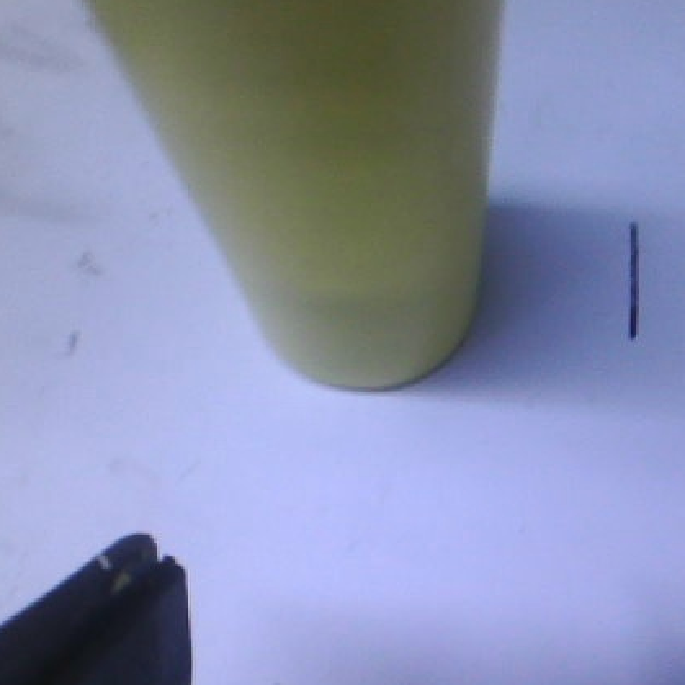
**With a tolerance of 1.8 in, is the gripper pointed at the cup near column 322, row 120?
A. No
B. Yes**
A.

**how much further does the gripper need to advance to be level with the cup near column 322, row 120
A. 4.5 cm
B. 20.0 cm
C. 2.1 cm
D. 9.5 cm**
C.

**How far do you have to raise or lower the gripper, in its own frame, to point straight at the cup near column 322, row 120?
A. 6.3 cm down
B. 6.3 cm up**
B.

